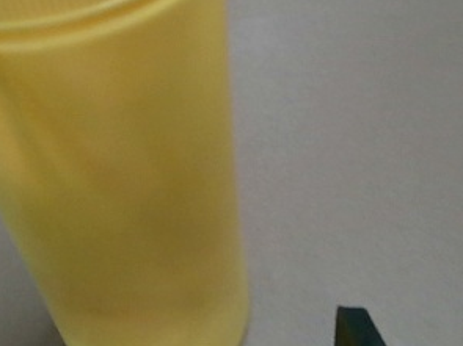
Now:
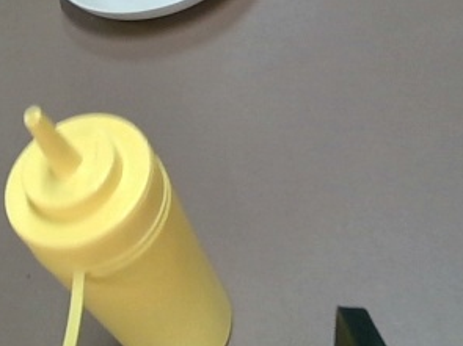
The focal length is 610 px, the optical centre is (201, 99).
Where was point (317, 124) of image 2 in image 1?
[387, 66]
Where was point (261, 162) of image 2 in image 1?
[303, 103]
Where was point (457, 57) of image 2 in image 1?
out of view
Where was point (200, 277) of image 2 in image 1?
[223, 196]
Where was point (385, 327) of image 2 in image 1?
out of view
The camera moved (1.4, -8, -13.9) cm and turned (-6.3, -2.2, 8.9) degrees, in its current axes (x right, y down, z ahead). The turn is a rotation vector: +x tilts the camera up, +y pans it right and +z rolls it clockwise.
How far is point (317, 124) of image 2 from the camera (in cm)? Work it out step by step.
Same point in image 1: (387, 66)
Lens distortion: small
Corrected for the turn = (387, 66) rotated by (6.3, 2.2, -8.9) degrees = (403, -34)
Shift in y = -34 - 124 = -158 px
Pixels from centre = -34 - 99 = -133 px
Depth = (focal length · move down - pixels from centre · move ahead) / shift = (610 · (-8) - (-133) · (-13.9)) / (-158) = (-4880 - 1848.7) / (-158) = -6728.7 / (-158) = 42.6 cm
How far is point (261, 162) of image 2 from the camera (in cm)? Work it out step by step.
Same point in image 1: (303, 103)
Lens distortion: small
Corrected for the turn = (303, 103) rotated by (6.3, 2.2, -8.9) degrees = (322, 18)
Shift in y = 18 - 162 = -144 px
Pixels from centre = 18 - 99 = -81 px
Depth = (focal length · move down - pixels from centre · move ahead) / shift = (610 · (-8) - (-81) · (-13.9)) / (-144) = (-4880 - 1125.9) / (-144) = -6005.9 / (-144) = 41.7 cm
